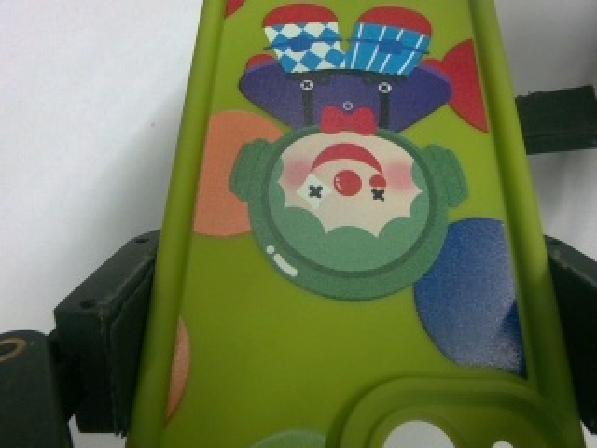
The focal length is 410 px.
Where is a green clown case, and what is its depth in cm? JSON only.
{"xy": [355, 331], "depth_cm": 6.8}
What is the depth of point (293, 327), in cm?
6.8
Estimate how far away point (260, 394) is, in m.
0.065
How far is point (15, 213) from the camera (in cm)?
15.7
